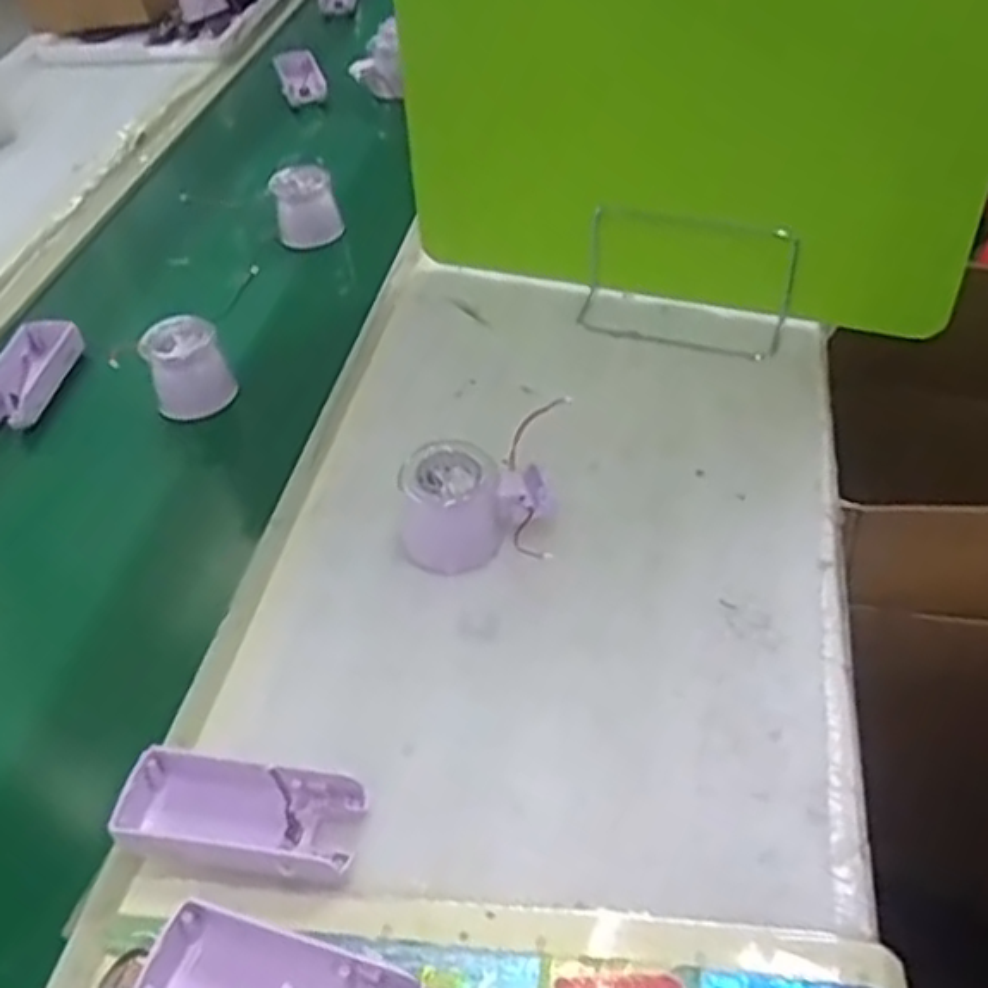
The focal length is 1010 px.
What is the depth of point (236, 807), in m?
0.451
